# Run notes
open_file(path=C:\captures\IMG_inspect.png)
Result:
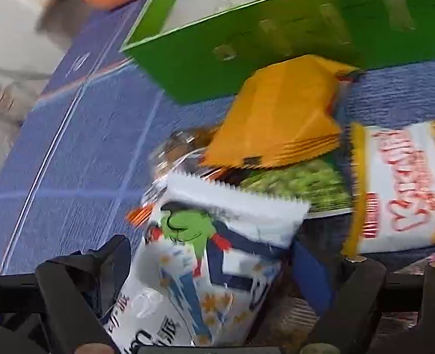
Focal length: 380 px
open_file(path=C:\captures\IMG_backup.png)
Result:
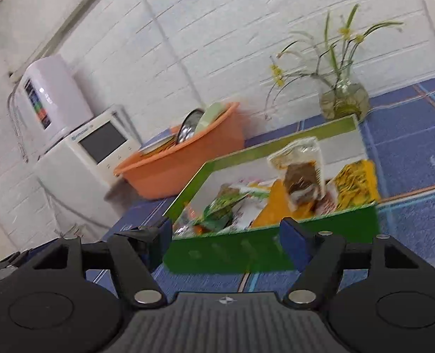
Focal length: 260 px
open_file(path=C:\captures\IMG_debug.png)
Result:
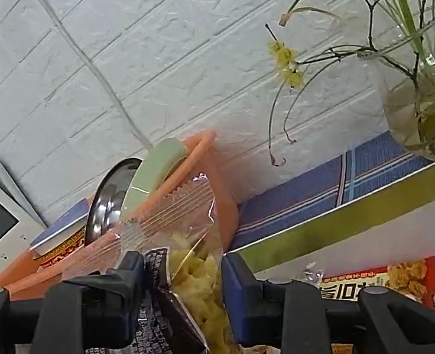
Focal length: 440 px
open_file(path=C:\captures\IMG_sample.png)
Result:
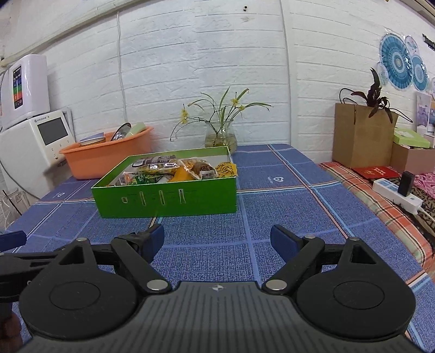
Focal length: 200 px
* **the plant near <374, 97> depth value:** 55.8 centimeters
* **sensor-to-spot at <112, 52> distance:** 62.5 centimeters
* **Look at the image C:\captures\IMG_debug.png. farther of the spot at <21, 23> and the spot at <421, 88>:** the spot at <21, 23>
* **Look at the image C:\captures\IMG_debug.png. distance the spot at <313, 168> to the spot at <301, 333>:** 49.8 centimeters
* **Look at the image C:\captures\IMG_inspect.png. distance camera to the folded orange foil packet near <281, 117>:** 17.7 centimeters
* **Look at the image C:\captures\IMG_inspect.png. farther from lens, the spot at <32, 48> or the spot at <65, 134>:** the spot at <32, 48>
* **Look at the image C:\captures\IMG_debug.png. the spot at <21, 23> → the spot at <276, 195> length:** 45.2 centimeters
